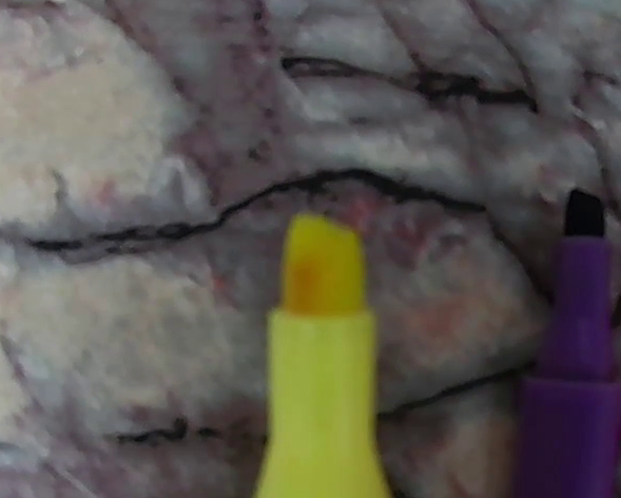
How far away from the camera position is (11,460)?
0.094 m

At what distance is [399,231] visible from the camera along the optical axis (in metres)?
0.100

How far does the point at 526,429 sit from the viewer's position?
0.091m

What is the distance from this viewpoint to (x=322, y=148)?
0.328ft

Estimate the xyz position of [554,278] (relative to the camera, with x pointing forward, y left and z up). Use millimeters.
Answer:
(100, -36, -4)

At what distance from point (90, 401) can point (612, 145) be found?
0.087 meters

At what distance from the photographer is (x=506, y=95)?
102mm

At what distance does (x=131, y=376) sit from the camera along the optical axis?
96 mm

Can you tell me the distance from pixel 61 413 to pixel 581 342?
0.073 m

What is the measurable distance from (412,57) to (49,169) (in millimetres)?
56

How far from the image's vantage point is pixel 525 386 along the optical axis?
9.3 cm

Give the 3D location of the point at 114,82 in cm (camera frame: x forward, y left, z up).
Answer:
(9.9, 2.9, 2.4)

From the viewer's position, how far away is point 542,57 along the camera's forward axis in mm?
103

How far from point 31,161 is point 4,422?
0.038 metres

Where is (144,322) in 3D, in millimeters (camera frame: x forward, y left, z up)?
(97, 23, -10)

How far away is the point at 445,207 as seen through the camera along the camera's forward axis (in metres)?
0.100

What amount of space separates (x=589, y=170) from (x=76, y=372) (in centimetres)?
8.1
